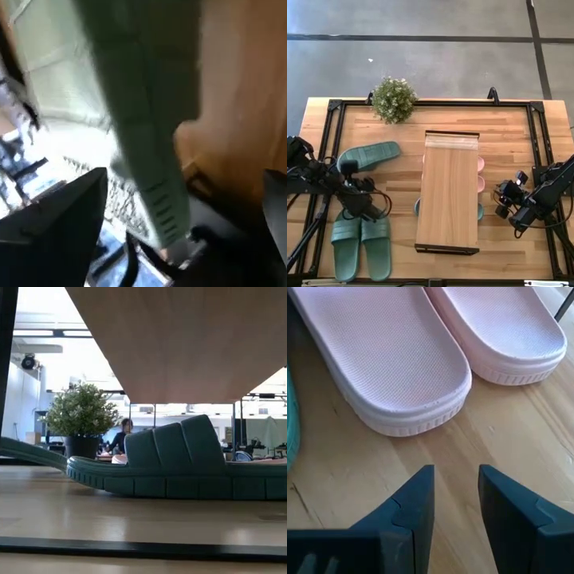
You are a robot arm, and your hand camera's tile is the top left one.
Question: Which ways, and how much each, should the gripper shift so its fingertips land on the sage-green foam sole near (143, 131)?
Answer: 0.017 m left; 0.022 m up; 0.002 m back.

